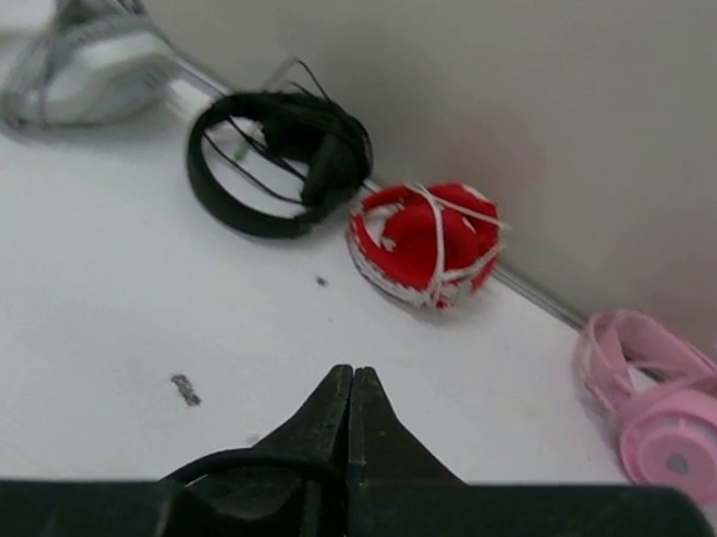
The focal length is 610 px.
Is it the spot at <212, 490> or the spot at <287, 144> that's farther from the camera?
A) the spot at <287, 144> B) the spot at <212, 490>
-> A
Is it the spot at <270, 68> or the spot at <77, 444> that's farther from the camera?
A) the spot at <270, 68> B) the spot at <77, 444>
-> A
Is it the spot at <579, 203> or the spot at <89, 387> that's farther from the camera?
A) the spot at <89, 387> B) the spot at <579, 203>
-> B
